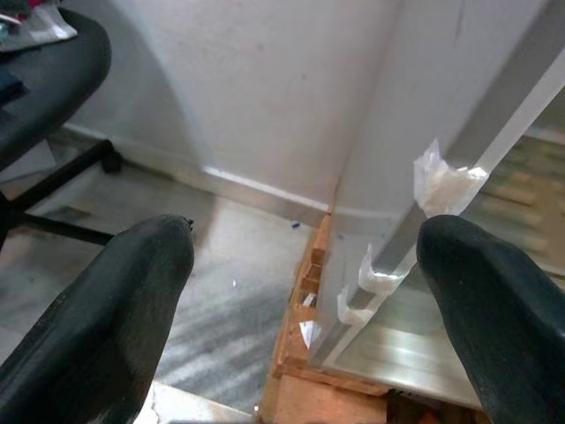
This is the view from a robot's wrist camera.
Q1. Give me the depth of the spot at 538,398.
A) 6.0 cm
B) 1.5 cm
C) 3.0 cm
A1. A) 6.0 cm

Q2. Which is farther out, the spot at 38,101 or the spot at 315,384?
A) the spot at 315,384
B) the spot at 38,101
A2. A) the spot at 315,384

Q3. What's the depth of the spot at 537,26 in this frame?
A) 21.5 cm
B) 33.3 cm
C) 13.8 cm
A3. C) 13.8 cm

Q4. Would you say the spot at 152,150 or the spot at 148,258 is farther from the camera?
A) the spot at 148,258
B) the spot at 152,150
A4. B) the spot at 152,150

